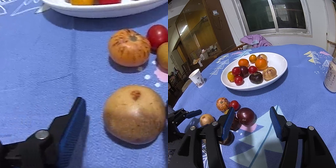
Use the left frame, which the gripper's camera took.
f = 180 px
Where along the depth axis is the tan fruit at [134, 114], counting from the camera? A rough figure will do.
104 mm

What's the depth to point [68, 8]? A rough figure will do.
199 mm

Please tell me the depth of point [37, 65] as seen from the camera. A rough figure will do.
201 mm

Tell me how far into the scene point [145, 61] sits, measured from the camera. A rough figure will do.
171 mm

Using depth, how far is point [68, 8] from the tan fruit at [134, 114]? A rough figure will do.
153 mm

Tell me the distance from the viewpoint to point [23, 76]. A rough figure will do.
196 mm

